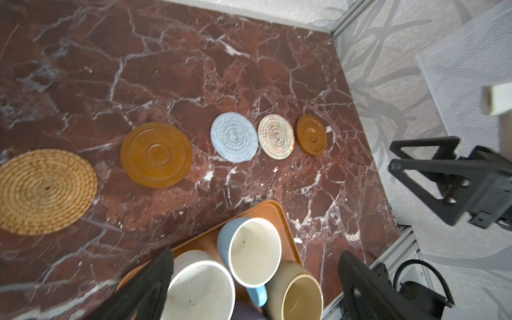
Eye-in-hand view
> What would it take, sideways and vertically, for the arm to point at the white cup near (x=201, y=287)?
1: 3.3 inches left, 8.3 inches up 2: 3.3 inches left, 8.3 inches down 3: 3.3 inches right, 8.3 inches up 4: 3.3 inches right, 8.3 inches down
2: 3.3 inches left, 8.3 inches down
> Report the distance the tan rattan coaster near (x=48, y=179) lies ahead of the fingertips along the gripper's heading.
1: 3.1 inches 2: 5.9 inches
2: 5.9 inches
> Figure out the distance from the fingertips to the smooth brown coaster near (x=157, y=148).
1: 16.6 inches 2: 7.6 inches 3: 11.3 inches 4: 5.1 inches
3: 11.3 inches
> 2 inches forward along the gripper axis — would that still leave it short of the white cup near (x=201, y=287)?
1: No 2: Yes
2: Yes
> Whether the tan rattan coaster near (x=48, y=179) is to the gripper's right.
1: No 2: Yes
1: No
